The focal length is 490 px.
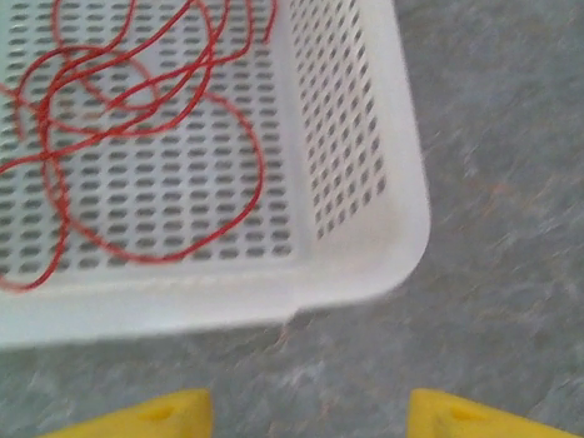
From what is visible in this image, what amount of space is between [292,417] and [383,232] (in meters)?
0.129

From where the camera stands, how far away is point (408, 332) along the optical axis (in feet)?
0.968

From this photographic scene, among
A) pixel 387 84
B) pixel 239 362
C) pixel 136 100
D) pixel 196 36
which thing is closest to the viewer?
pixel 387 84

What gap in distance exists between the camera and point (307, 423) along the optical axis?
271 millimetres

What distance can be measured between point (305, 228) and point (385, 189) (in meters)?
0.090

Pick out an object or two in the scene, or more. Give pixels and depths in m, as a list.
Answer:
- white basket [368,183]: 0.234 m

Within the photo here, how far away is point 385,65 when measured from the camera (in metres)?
0.230

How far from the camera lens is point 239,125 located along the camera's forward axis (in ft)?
1.056

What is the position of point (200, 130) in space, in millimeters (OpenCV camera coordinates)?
(-58, -56, 316)

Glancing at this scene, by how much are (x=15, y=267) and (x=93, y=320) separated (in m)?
0.129

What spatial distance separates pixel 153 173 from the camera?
0.302m

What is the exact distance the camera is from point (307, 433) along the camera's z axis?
269 mm

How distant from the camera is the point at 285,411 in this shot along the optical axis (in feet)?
0.893

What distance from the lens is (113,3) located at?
13.42 inches

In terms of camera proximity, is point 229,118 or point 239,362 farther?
point 229,118

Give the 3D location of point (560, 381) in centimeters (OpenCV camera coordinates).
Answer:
(16.8, 10.1, 29.5)

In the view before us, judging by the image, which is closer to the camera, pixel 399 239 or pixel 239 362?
pixel 399 239

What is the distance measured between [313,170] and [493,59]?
185 mm
